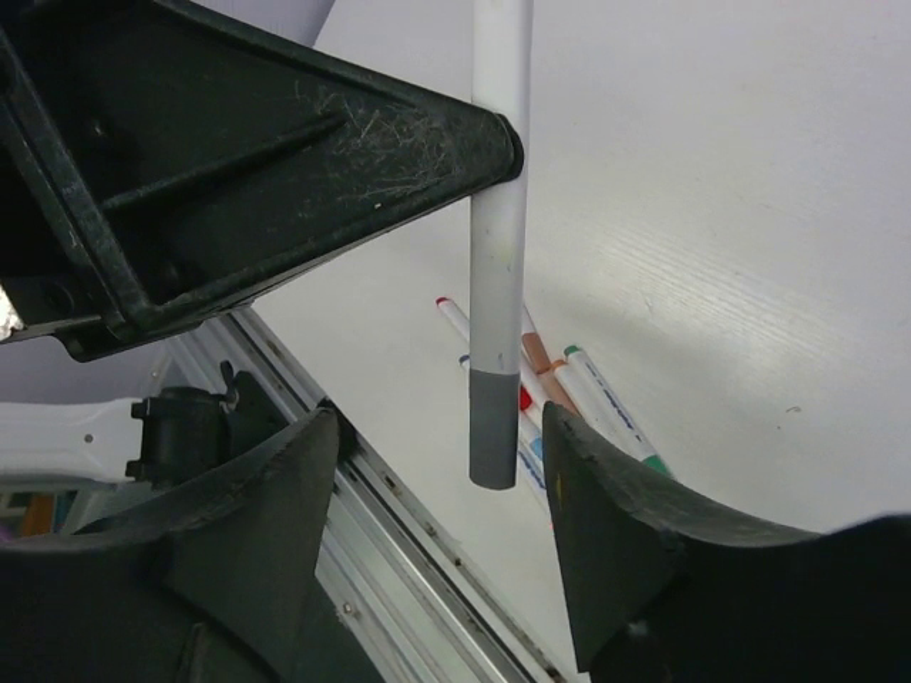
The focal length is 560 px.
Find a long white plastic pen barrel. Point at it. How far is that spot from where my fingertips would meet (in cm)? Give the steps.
Where the fingertips would meet: at (438, 418), depth ≈ 14.9 cm
Long white plastic pen barrel: at (501, 74), depth ≈ 11.7 cm
Forward = object depth - fingertip depth = 11.7 - 14.9 = -3.2 cm
Right of the fingertips ≈ 1.4 cm
Down from the fingertips ≈ -7.6 cm
Total distance = sqrt(forward^2 + right^2 + down^2) = sqrt((-3.2)^2 + 1.4^2 + (-7.6)^2) = 8.4 cm
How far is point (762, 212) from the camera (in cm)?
33.9
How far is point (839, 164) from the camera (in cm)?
31.8
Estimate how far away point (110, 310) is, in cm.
10.5
